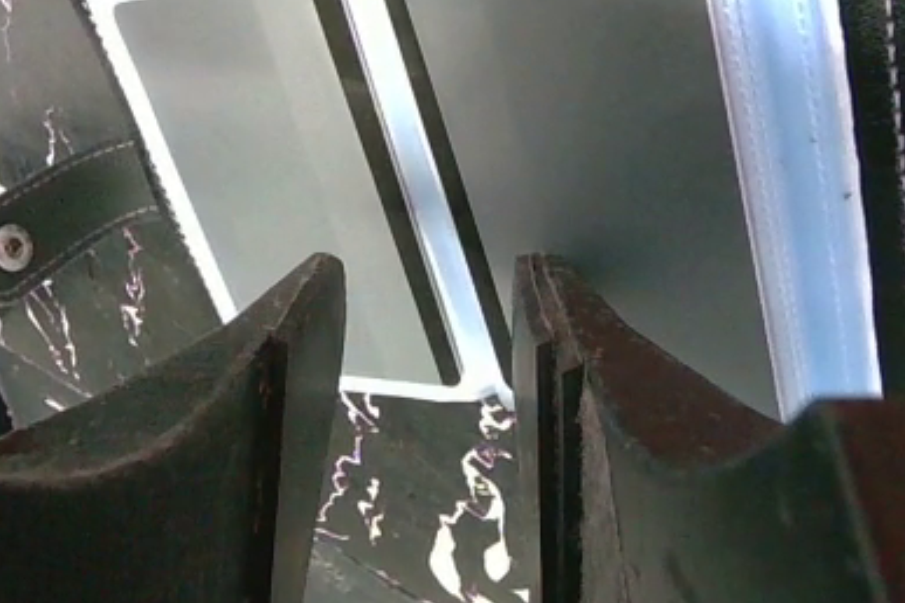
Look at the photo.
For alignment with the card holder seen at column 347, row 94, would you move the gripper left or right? left
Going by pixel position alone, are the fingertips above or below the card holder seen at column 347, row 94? below
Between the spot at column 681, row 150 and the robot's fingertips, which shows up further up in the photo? the spot at column 681, row 150
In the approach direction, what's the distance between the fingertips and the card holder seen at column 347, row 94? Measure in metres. roughly 0.028m
